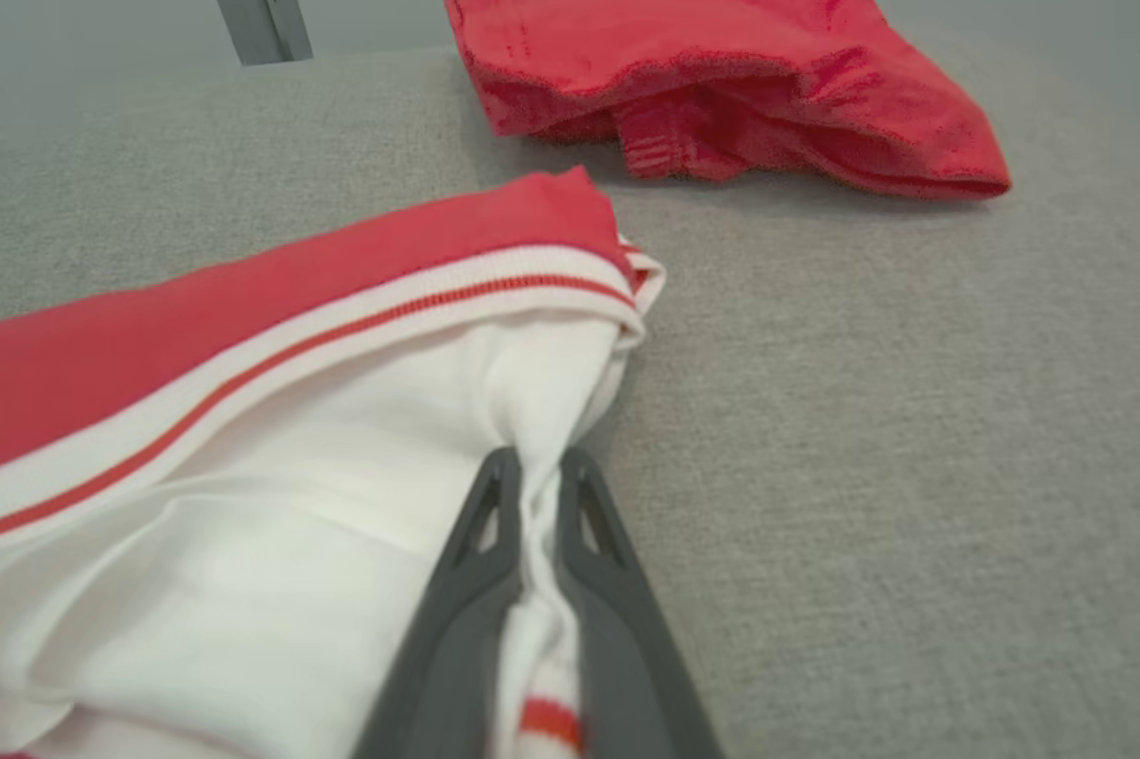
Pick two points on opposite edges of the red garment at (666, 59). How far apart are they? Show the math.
True span ≈ 14.3 cm
Edge pixels: (458, 44), (949, 81)
Apparent span = √((949 − 458)² + (81 − 44)²) = 492 px
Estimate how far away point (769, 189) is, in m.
0.20
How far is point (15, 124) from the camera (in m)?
0.27
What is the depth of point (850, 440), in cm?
14.8
